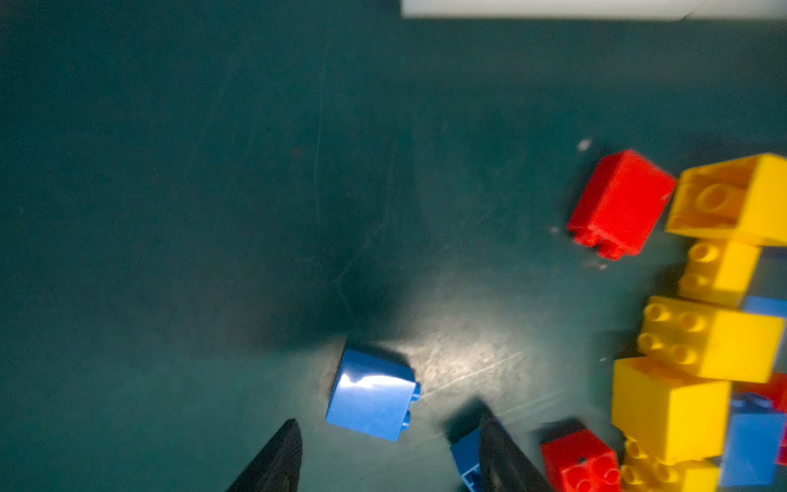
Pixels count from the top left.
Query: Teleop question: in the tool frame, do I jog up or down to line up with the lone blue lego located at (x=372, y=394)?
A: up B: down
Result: B
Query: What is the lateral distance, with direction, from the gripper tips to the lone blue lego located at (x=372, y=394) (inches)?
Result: 0.3 inches left
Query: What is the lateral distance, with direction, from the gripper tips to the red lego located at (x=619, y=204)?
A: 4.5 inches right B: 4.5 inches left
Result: A
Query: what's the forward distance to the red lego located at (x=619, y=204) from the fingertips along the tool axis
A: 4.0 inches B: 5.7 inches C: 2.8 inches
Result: C
